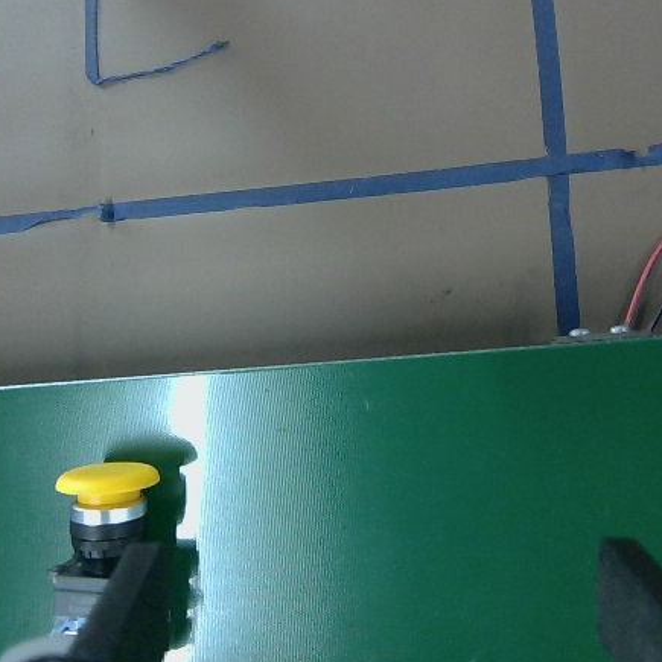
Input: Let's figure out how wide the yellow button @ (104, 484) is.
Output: 1.9 centimeters
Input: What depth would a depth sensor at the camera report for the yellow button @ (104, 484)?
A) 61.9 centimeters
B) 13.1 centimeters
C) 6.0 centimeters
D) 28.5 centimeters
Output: D) 28.5 centimeters
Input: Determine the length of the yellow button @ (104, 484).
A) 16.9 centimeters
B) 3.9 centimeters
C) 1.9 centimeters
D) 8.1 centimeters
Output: B) 3.9 centimeters
